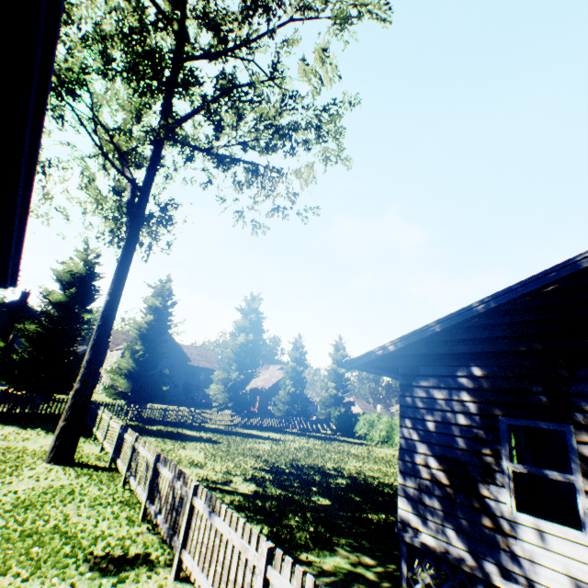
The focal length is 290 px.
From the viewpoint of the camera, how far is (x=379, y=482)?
13703 millimetres

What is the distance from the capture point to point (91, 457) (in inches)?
455

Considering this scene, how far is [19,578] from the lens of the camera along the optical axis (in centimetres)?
459

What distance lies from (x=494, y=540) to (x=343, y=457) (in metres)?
15.5

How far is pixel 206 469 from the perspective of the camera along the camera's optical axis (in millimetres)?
12180

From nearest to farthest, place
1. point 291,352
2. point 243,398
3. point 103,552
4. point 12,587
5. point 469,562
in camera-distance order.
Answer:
point 12,587 → point 469,562 → point 103,552 → point 243,398 → point 291,352

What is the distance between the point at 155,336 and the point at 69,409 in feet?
52.0

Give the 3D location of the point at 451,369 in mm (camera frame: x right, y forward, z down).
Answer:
(3450, 6438, 1660)

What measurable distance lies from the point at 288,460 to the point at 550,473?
519 inches

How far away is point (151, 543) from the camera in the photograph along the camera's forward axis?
19.9 ft

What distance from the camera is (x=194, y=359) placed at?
204ft

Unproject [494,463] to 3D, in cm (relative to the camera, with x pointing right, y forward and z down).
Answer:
(366, 537, 309)

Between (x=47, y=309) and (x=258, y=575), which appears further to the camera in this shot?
(x=47, y=309)

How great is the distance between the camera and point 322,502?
33.4ft

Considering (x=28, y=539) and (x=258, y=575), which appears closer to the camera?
(x=258, y=575)

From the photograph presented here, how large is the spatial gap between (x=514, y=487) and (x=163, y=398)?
24349 mm

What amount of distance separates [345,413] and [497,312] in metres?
31.7

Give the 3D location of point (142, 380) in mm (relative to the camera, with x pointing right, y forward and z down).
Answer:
(-12426, 24172, 7138)

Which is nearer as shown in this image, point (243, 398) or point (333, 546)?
point (333, 546)

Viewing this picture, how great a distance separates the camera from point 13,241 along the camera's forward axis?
432cm

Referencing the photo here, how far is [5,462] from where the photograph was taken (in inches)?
369

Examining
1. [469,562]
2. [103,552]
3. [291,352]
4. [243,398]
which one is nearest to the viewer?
[469,562]

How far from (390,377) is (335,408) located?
104ft
